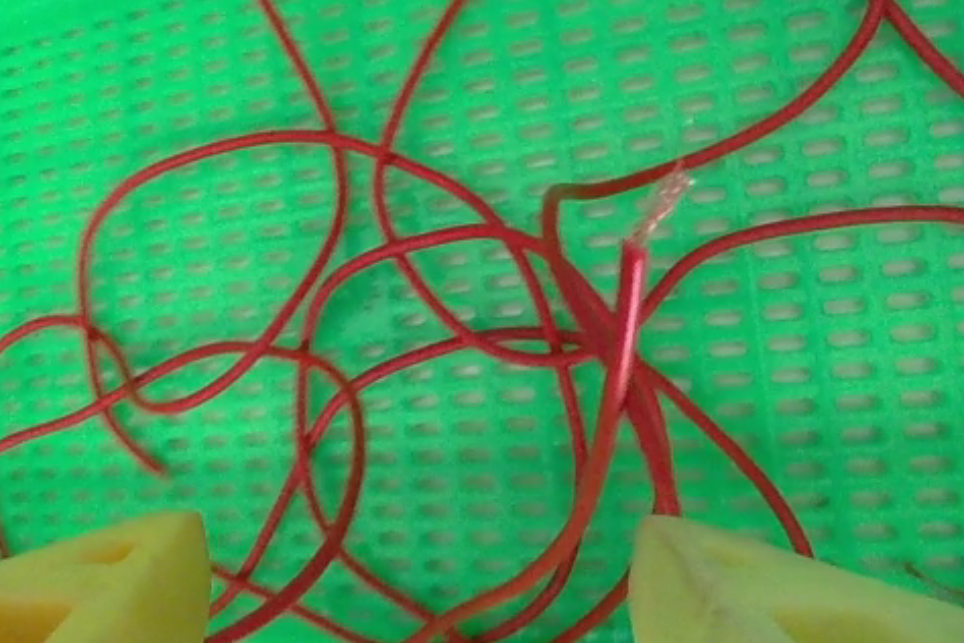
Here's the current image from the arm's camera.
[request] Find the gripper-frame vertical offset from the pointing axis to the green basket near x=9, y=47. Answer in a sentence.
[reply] Moving 0.026 metres up aligns it.
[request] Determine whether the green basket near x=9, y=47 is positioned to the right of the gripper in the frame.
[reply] no
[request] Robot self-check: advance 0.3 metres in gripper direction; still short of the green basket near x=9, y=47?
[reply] no
